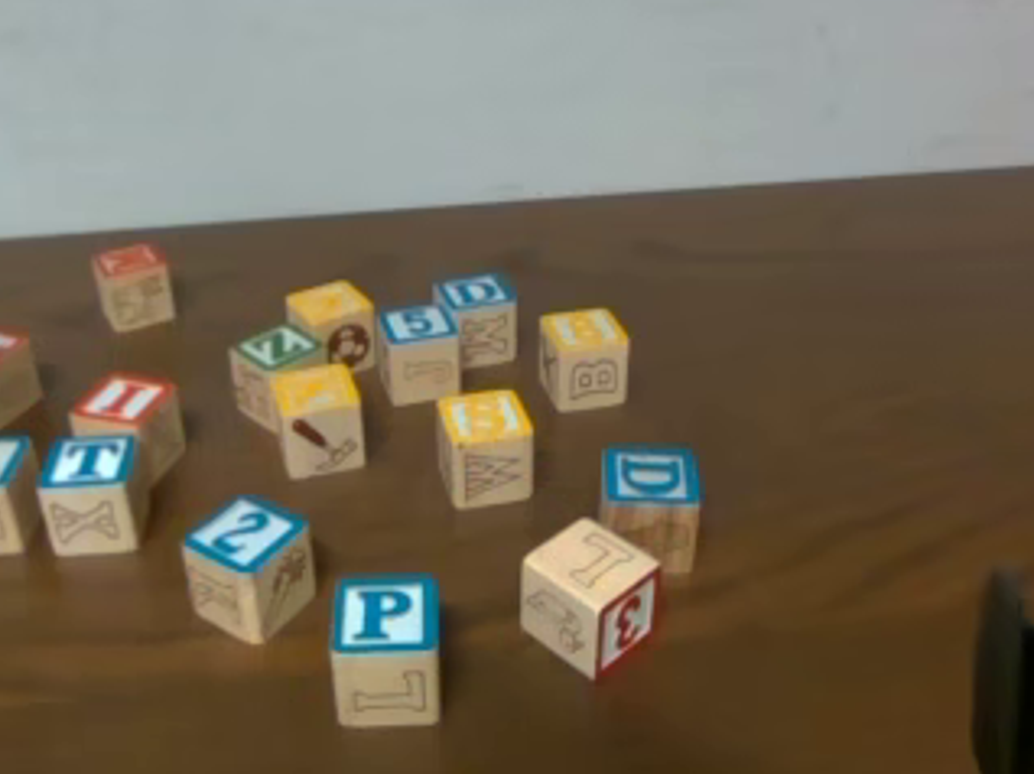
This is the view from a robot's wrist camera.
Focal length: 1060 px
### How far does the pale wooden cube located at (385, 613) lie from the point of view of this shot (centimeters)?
30.0

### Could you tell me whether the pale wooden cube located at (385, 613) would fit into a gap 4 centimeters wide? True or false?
True

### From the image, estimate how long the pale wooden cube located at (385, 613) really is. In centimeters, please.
4.1

